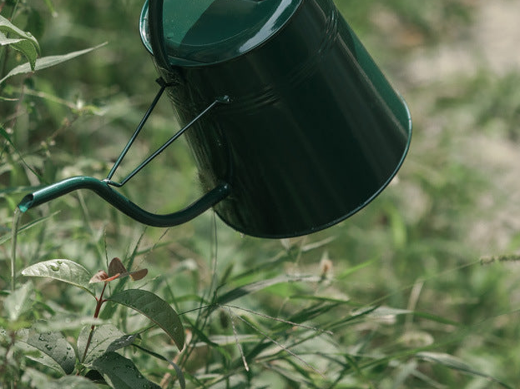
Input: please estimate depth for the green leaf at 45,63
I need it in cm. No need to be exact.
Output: 103
